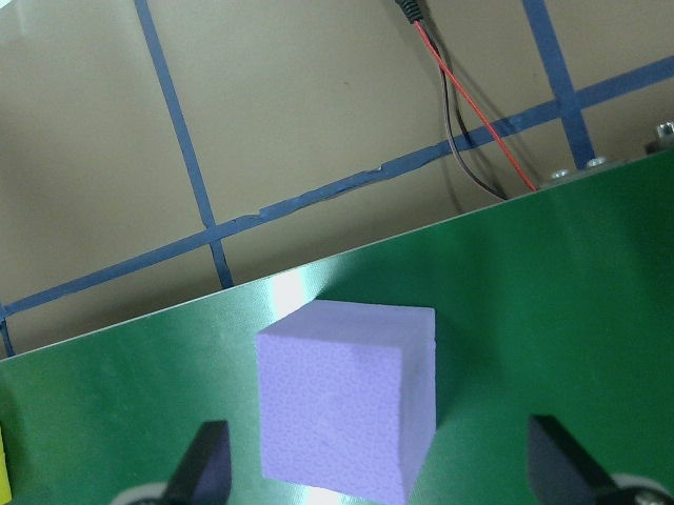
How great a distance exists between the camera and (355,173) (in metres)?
0.303

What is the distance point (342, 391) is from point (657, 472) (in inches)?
5.18

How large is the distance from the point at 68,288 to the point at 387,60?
311 millimetres

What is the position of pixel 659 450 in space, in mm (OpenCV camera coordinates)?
(127, 80, 193)

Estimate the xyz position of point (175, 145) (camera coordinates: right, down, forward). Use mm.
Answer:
(-119, -76, 350)

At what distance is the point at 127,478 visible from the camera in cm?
30.0

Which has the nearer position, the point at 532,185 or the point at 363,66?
the point at 532,185

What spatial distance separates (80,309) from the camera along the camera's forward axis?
0.399 m

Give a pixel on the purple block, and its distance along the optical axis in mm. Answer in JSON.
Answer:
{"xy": [348, 415], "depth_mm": 184}

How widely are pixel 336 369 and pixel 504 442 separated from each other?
0.089 m

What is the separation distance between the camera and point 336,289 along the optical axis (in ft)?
0.782

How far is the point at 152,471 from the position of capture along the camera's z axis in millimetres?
293

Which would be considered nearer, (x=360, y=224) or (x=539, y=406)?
(x=539, y=406)

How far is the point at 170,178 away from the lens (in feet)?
1.161

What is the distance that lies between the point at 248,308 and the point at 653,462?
0.194m

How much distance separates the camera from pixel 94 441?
309mm

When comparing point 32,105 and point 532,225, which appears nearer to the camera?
point 532,225

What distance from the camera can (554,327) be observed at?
0.204 meters
